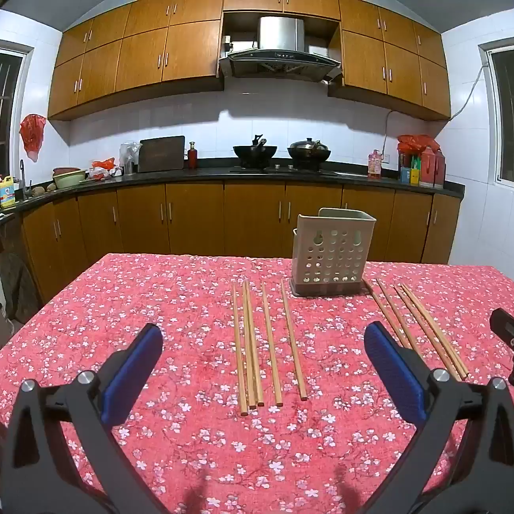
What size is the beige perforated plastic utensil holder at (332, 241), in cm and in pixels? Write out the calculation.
Real size ~ 15.6 cm
Edges: (330, 295), (335, 208)
Size in pixels = sqrt((335 - 330)**2 + (295 - 208)**2) = 87 px
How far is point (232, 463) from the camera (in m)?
0.15
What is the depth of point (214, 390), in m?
0.23
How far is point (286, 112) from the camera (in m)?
1.75
